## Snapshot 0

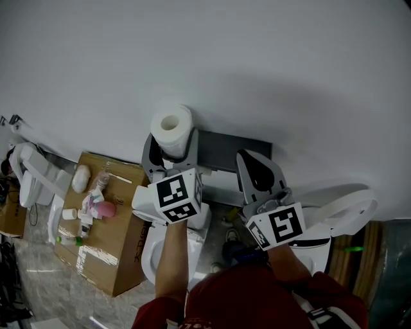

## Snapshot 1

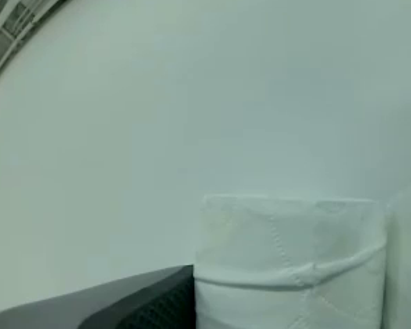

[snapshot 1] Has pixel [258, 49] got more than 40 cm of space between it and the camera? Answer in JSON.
{"value": false}
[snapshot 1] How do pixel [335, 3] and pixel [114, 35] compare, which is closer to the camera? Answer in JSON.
{"value": "pixel [335, 3]"}
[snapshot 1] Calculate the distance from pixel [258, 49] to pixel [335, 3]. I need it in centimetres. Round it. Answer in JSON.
{"value_cm": 13}
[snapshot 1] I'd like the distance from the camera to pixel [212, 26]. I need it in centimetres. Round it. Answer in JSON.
{"value_cm": 30}
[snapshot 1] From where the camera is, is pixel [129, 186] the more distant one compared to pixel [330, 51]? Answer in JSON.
{"value": true}
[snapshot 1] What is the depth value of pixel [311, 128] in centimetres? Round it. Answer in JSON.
{"value_cm": 17}
